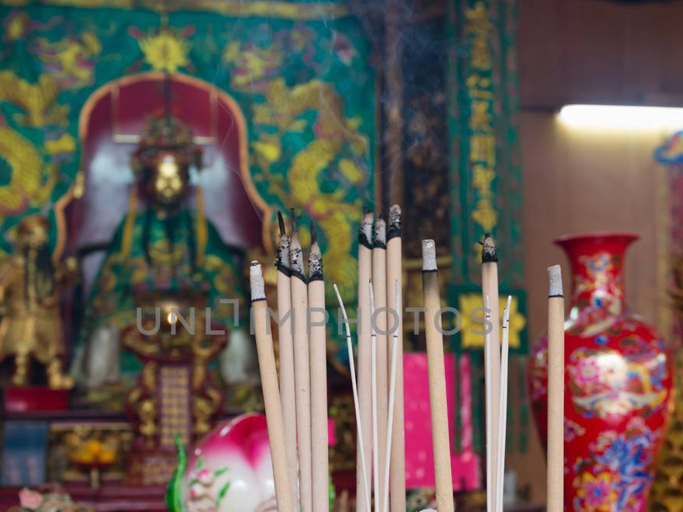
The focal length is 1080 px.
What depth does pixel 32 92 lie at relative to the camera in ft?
17.6

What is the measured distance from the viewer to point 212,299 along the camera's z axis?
537 cm

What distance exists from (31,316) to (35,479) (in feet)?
2.52

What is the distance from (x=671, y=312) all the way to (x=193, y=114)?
8.77ft

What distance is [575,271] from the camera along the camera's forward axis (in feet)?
6.80

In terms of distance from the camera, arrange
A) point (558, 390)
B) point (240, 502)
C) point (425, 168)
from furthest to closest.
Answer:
point (425, 168)
point (240, 502)
point (558, 390)

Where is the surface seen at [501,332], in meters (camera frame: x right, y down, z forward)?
(0.12, 0.06, 0.80)

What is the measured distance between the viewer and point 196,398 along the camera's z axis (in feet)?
15.7

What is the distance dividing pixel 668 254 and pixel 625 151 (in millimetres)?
591

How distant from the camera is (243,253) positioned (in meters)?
5.54

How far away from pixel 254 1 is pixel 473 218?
5.46ft

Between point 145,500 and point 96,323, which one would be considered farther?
point 96,323

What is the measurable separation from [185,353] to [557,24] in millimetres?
2630

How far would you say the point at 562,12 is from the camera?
5.76 m

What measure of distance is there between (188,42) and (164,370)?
1814 millimetres

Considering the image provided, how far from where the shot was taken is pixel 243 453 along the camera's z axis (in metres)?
1.90

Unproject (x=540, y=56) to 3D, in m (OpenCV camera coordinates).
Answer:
(1.03, -1.04, 5.71)

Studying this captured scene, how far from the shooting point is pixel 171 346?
4836 mm

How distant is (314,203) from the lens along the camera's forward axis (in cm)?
555

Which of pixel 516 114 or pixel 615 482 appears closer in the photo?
pixel 615 482

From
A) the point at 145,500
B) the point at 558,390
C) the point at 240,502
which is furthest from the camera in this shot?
the point at 145,500

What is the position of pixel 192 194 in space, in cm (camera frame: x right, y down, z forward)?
(-76, -31, 550)

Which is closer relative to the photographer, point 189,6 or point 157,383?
point 157,383
